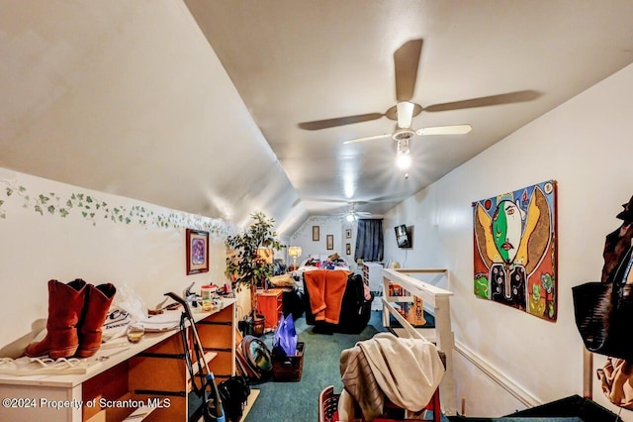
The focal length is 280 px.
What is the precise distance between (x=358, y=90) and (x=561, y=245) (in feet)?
5.61

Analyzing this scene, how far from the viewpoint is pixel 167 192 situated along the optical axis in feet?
7.38

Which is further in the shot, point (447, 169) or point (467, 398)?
point (447, 169)

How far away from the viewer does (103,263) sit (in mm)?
1698

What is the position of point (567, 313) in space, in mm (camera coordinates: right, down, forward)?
(1640, 670, 1814)

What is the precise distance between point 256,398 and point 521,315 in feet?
7.80

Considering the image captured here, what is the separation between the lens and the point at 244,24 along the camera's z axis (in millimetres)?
1156

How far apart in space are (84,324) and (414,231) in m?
4.96

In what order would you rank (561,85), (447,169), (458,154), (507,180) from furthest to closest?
1. (447,169)
2. (458,154)
3. (507,180)
4. (561,85)

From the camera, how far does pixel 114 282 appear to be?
178 cm

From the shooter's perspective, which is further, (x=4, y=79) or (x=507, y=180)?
(x=507, y=180)

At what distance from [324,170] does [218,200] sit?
134 centimetres

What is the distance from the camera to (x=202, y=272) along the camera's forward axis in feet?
9.77

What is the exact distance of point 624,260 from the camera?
1.16 metres

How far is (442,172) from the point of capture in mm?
3662

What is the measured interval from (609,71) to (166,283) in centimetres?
327

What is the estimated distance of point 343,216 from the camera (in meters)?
8.86

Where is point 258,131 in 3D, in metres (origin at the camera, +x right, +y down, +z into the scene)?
(-0.55, -0.75, 2.62)

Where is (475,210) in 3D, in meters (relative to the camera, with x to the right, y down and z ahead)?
(1.68, -0.01, 2.94)

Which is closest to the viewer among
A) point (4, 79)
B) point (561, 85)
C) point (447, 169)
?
point (4, 79)

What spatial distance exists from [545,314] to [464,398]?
1.34 metres

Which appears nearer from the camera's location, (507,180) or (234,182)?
(507,180)

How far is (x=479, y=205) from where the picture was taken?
2.86m
